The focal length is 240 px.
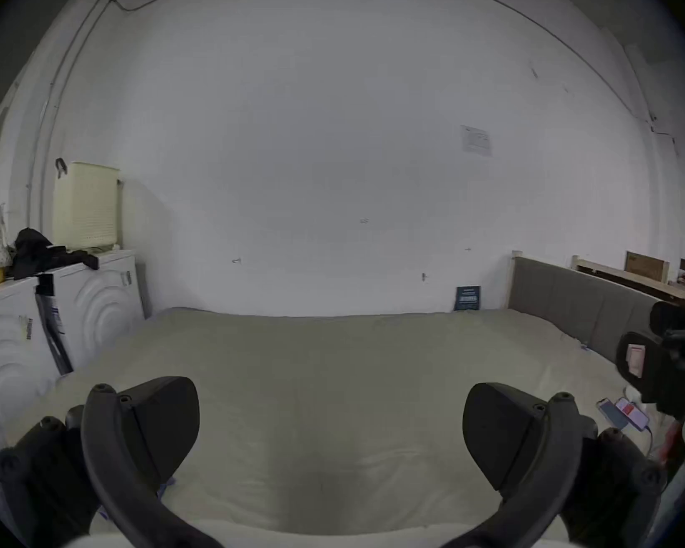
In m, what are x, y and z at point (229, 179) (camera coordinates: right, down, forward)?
(-0.561, -0.475, 1.036)

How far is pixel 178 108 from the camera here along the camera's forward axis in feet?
2.979

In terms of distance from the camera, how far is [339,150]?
104.9cm

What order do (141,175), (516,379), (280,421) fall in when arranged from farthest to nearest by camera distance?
1. (141,175)
2. (516,379)
3. (280,421)

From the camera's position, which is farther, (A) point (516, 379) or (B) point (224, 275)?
(B) point (224, 275)

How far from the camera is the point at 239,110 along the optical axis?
958 millimetres

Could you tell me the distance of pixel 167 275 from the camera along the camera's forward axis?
1.103 metres

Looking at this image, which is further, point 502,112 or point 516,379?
point 502,112

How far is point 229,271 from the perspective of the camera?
1128 millimetres

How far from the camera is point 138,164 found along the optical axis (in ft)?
3.127

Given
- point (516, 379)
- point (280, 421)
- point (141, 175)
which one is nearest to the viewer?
point (280, 421)

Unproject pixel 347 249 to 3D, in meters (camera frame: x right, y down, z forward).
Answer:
(0.025, -0.118, 1.151)

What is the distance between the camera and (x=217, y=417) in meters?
0.438

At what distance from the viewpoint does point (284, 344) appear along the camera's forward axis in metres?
0.828

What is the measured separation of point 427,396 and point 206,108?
1.606m

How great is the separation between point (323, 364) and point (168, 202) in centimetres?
116.0

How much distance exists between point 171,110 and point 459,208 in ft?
5.693

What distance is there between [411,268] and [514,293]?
66.6 cm

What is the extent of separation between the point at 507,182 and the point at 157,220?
2.054m

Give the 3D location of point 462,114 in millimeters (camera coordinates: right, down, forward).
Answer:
(689, -901, 1036)

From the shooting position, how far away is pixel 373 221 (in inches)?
44.61

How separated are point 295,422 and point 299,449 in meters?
0.080

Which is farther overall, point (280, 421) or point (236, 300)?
point (236, 300)
